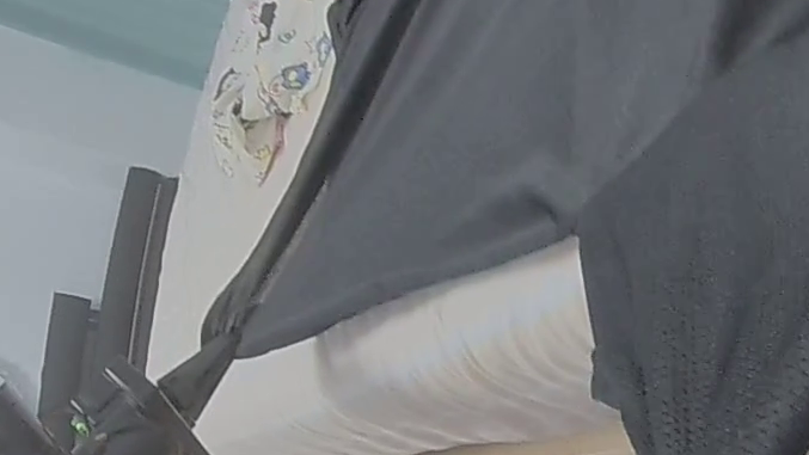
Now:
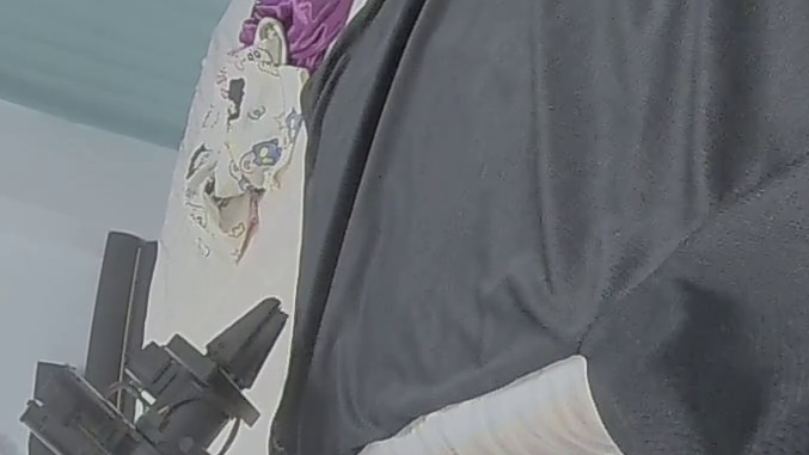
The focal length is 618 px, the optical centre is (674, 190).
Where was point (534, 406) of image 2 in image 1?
[559, 303]
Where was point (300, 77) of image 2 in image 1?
[332, 0]
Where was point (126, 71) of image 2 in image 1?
[153, 7]
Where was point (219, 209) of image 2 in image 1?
[245, 131]
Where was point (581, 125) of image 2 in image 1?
[619, 27]
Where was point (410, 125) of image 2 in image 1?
[444, 38]
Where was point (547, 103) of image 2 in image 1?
[586, 7]
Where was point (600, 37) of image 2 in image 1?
out of view
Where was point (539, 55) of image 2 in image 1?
out of view
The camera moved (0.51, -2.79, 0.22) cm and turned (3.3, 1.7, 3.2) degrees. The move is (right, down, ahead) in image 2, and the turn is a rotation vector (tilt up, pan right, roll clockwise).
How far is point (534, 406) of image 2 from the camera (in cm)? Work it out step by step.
In image 1: (559, 303)
Lens distortion: too large to triangulate
Estimated depth ≈ 28.3 cm
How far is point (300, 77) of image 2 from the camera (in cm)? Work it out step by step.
In image 1: (332, 0)
Lens distortion: too large to triangulate
Estimated depth ≈ 62.8 cm
